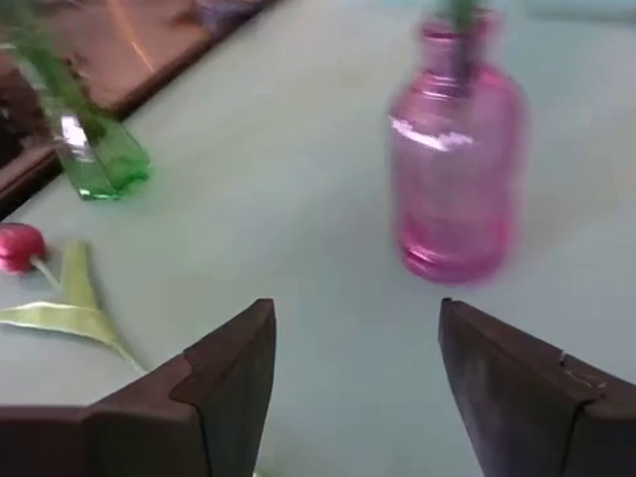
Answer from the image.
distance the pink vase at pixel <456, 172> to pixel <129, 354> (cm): 20.3
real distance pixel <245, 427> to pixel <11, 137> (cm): 275.8
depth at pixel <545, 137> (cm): 30.1
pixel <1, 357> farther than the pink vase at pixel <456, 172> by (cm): 7.9
